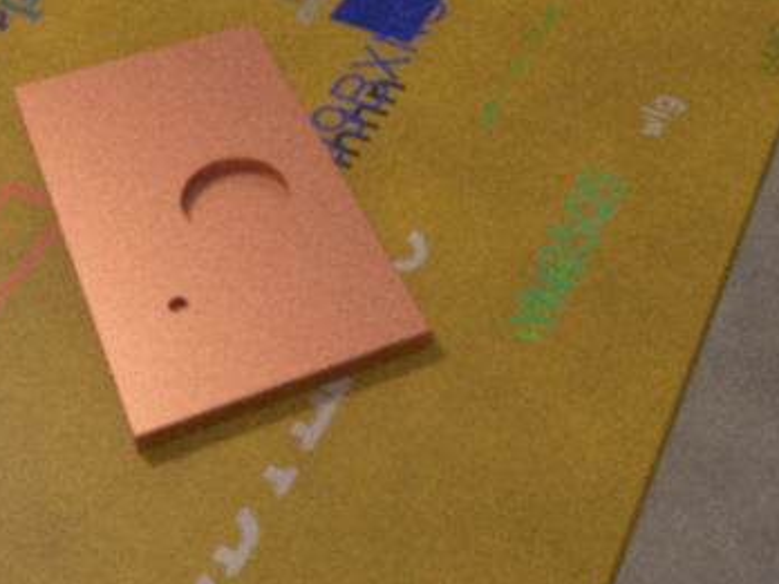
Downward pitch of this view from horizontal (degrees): 52°
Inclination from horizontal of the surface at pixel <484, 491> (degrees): 0°
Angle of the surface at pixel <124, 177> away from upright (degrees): 90°
